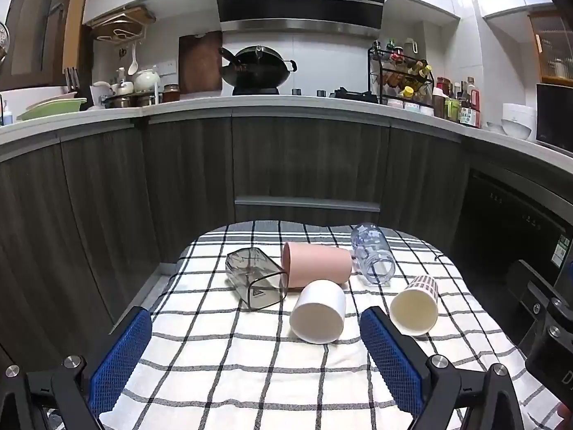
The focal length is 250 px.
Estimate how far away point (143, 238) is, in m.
1.003
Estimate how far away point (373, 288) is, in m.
0.396
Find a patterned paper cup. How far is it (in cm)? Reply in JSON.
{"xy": [417, 305], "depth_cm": 28.2}
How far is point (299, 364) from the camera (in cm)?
26.9
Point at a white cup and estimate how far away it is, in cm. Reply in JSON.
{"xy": [318, 313], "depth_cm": 27.9}
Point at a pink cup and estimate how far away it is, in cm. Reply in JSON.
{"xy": [316, 264], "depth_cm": 37.3}
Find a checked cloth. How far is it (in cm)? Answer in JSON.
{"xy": [259, 389], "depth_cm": 23.8}
